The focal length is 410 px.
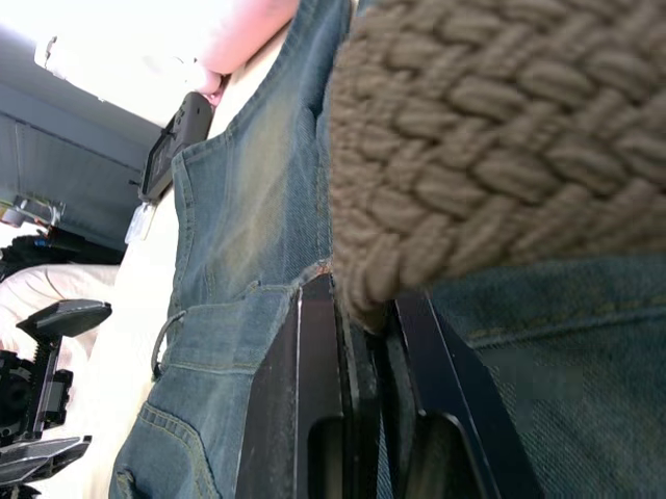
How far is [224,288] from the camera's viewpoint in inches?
11.96

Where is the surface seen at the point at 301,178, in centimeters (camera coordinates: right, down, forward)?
(-1.9, -4.1, 24.6)

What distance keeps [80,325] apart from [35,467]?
0.274ft

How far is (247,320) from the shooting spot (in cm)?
23.4

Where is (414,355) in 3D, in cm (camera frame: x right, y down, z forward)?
(1.2, 1.7, 6.2)

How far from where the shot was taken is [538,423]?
0.104m

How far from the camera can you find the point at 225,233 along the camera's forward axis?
36.5cm

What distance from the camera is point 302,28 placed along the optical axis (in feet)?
1.161

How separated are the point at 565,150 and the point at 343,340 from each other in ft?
0.138

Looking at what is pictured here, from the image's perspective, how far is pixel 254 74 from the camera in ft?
1.603

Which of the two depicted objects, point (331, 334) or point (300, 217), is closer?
point (331, 334)

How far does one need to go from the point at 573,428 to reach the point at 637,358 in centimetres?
2.2

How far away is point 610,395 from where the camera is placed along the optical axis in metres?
0.095

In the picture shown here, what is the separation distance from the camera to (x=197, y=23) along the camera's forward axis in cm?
51.3

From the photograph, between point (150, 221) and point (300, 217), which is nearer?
point (300, 217)

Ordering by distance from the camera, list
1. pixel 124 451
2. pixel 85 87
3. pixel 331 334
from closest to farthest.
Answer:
pixel 331 334 → pixel 124 451 → pixel 85 87

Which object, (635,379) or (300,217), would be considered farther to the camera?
(300,217)

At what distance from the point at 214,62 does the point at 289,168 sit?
0.364m

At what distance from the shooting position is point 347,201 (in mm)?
64

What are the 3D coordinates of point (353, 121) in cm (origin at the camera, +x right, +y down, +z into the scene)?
(0.3, -2.0, 6.5)

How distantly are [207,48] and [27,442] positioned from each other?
1.513 ft

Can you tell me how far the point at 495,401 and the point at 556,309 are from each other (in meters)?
0.058

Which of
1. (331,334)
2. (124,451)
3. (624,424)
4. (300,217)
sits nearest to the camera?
(331,334)
